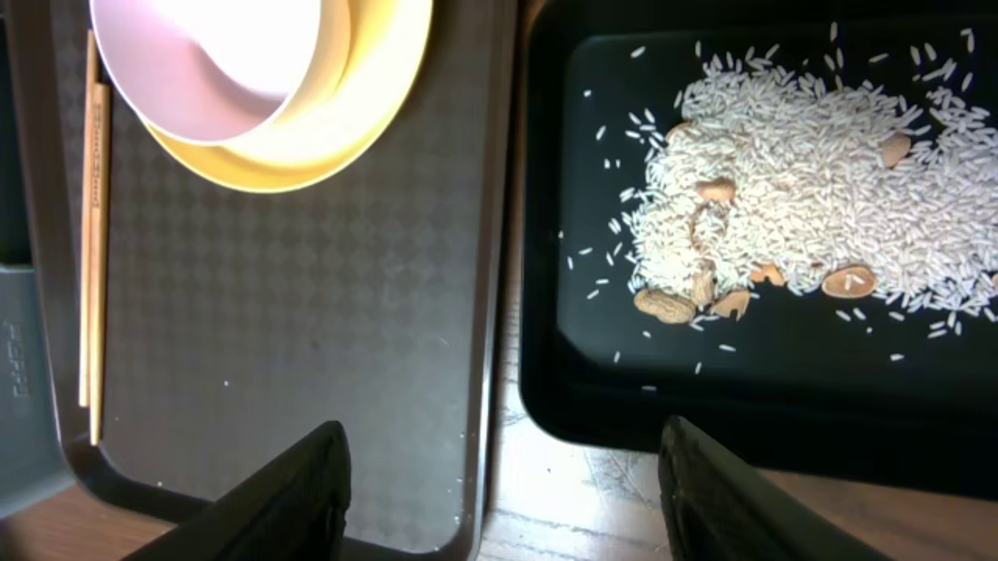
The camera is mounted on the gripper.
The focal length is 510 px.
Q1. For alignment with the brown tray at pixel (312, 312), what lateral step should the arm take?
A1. 104 mm left

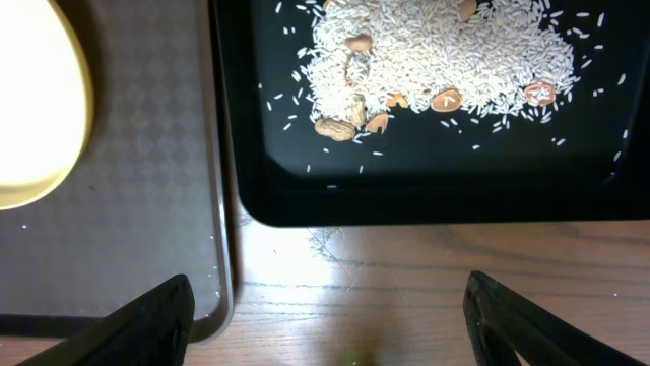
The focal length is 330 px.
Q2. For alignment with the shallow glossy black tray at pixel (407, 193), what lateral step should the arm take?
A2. 61 mm right

